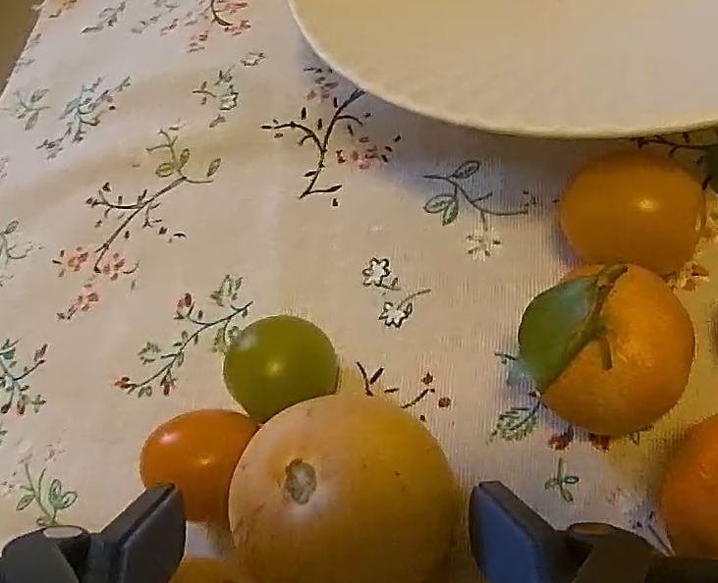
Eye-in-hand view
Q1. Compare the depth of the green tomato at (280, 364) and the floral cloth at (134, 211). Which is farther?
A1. The floral cloth is further away.

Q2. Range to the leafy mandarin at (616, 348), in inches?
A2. It's roughly 5.6 in from the lens.

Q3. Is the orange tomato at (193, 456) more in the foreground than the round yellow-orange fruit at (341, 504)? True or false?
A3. False.

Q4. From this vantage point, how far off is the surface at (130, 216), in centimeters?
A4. 26.2 cm from the camera.

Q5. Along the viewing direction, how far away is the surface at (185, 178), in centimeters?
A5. Depth: 26.1 cm.

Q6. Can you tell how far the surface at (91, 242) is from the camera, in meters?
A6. 0.265 m, roughly.

